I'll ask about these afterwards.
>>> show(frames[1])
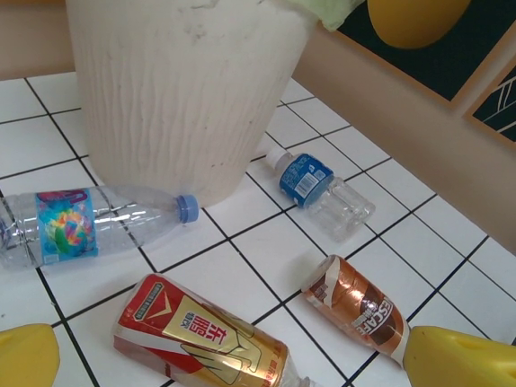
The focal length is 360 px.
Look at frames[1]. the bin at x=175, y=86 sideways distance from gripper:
Left by 4.6 cm
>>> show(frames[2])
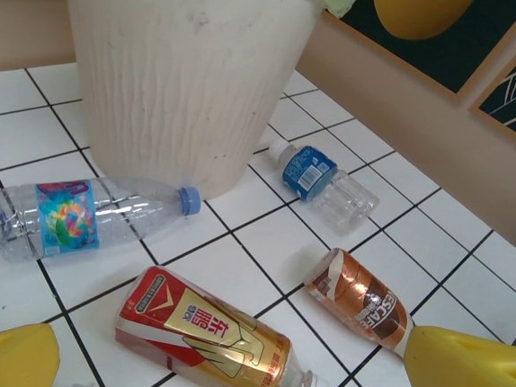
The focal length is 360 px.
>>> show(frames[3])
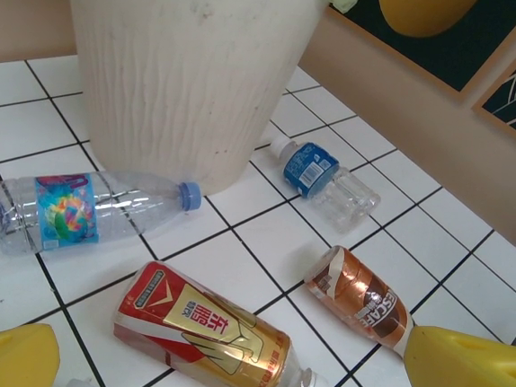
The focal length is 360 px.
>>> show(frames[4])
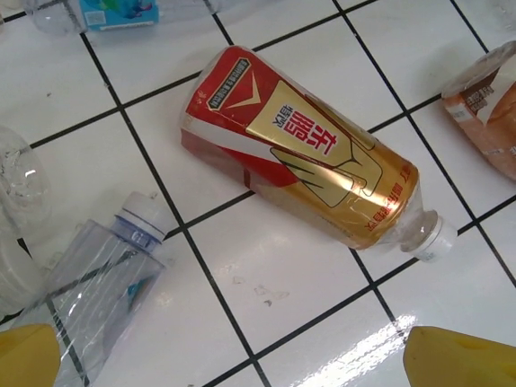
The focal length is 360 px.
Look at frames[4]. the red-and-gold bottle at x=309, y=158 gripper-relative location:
Right by 4.4 cm, up by 1.2 cm, forward by 12.2 cm
